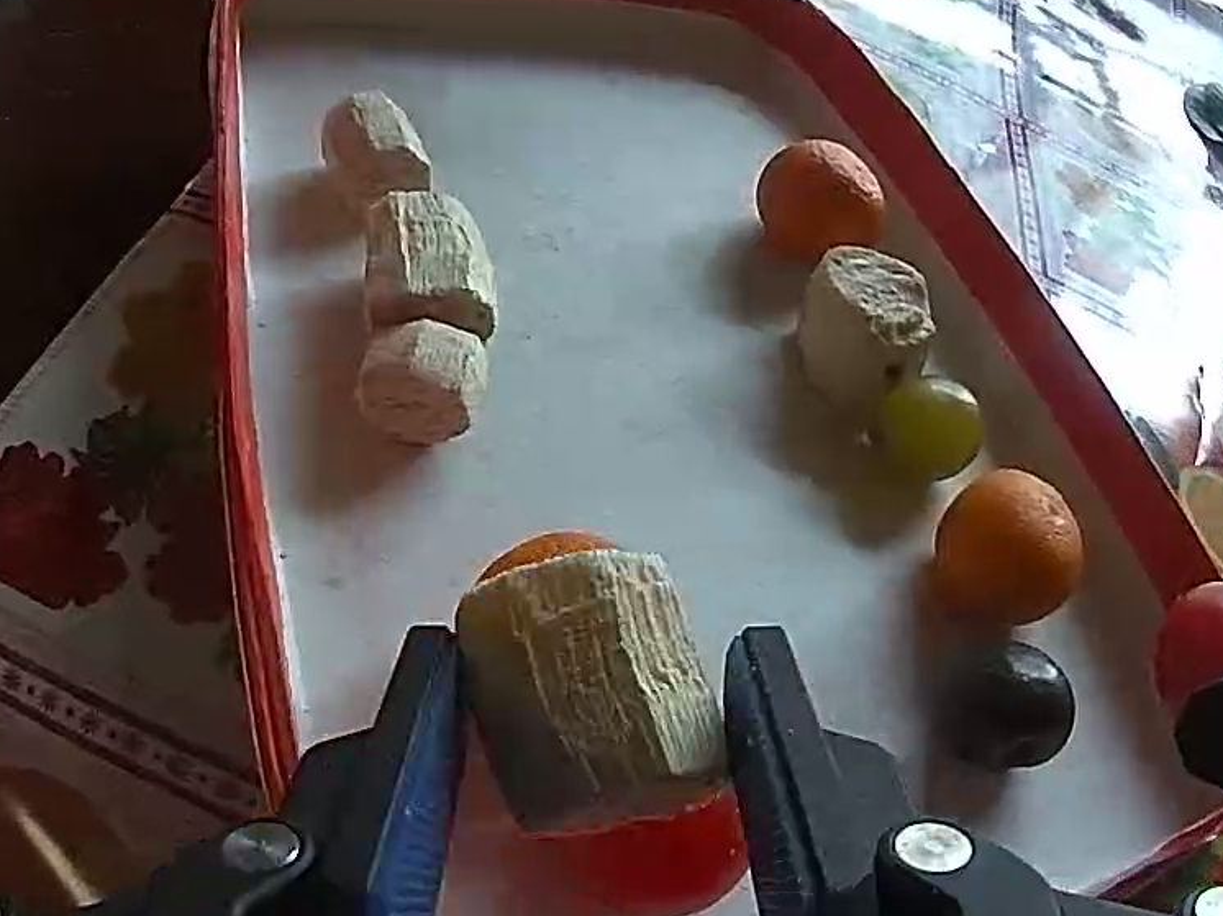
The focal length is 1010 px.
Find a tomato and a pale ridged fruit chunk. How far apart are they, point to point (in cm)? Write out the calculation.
Tomato: at (1220, 633), depth ≈ 15.0 cm
Pale ridged fruit chunk: at (592, 698), depth ≈ 10.6 cm
Difference across the image ≈ 11.1 cm
Depth difference = 15.0 - 10.6 = 4.4 cm
Total distance = √(difference across the image² + depth difference²) = √(11.1² + 4.4²) = 11.9 cm
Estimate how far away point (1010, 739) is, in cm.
17.5
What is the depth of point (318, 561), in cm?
18.1
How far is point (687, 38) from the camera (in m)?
0.336
